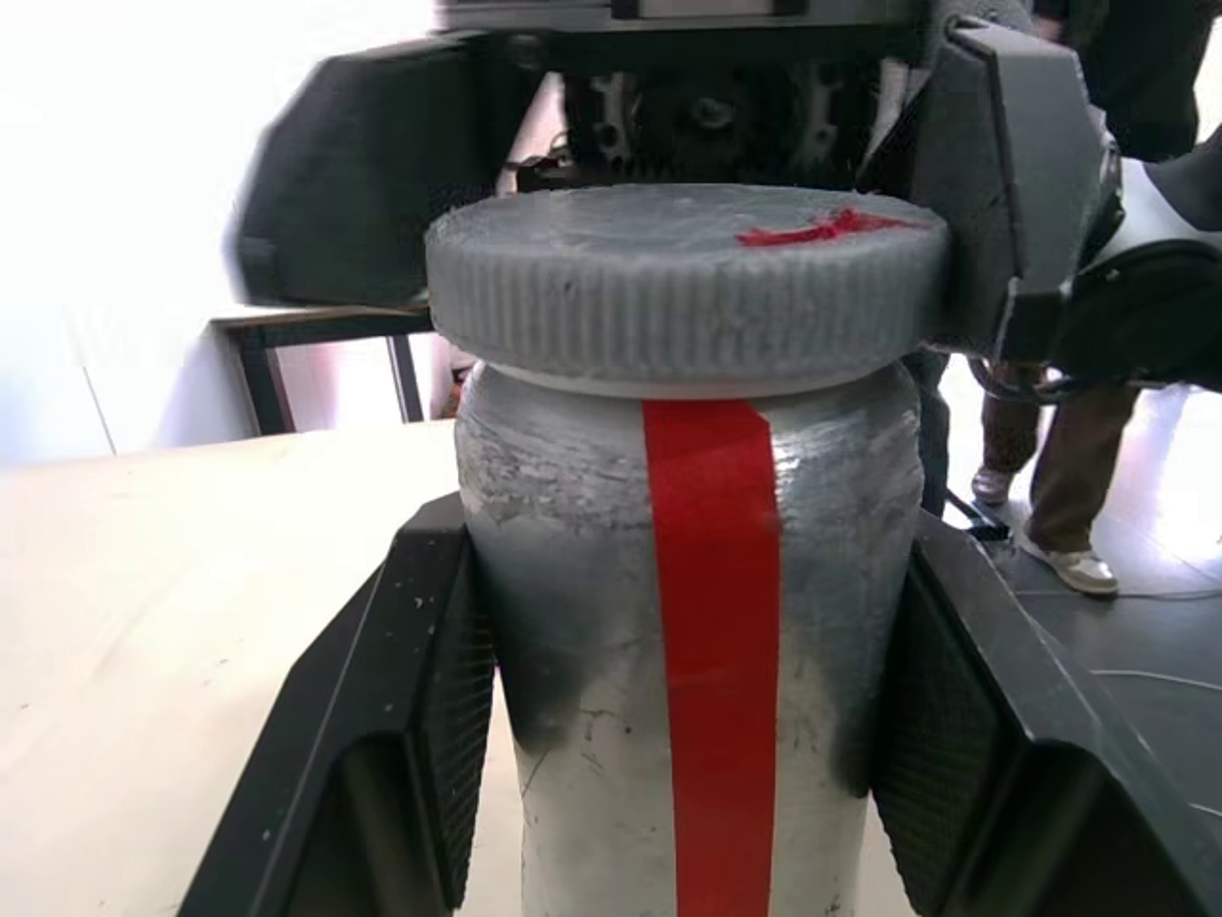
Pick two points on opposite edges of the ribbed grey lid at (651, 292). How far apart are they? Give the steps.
Actual size: about 4.3 cm
Edges: (430, 292), (936, 292)
Size in the image = 936 - 430 = 506 px
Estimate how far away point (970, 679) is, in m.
0.061
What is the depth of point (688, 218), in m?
0.066
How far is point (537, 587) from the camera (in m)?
0.068
